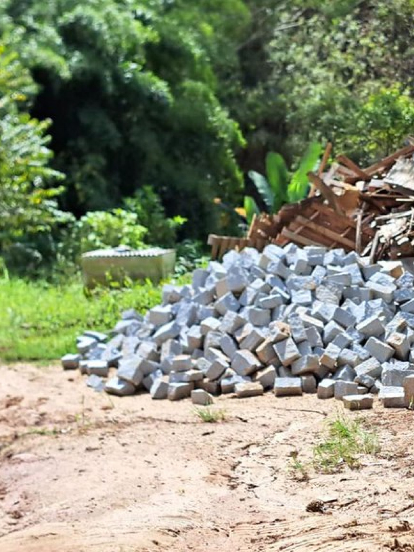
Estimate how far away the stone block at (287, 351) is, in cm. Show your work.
Edge pixels: (280, 341), (291, 364)
Real span ≈ 25.2 cm
Apparent span = √((291 − 280)² + (364 − 341)²) = 25 px
Focal length ≈ 970 px
Depth = focal length × real span / apparent span = 970 × 25.2 / 25 = 977.8 cm
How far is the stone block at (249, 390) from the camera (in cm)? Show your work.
Edge pixels: (233, 392), (263, 387)
Real span ≈ 28.9 cm
Apparent span = √((263 − 233)² + (392 − 387)²) = 30 px
Depth = focal length × real span / apparent span = 970 × 28.9 / 30 = 934.4 cm
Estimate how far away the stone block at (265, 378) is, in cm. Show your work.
Edge pixels: (274, 366), (261, 385)
Real span ≈ 22.0 cm
Apparent span = √((274 − 261)² + (385 − 366)²) = 23 px
Depth = focal length × real span / apparent span = 970 × 22.0 / 23 = 927.8 cm
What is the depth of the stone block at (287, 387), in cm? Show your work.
Edge pixels: (272, 388), (302, 386)
Real span ≈ 27.5 cm
Apparent span = √((302 − 272)² + (388 − 386)²) = 30 px
Depth = focal length × real span / apparent span = 970 × 27.5 / 30 = 889.2 cm
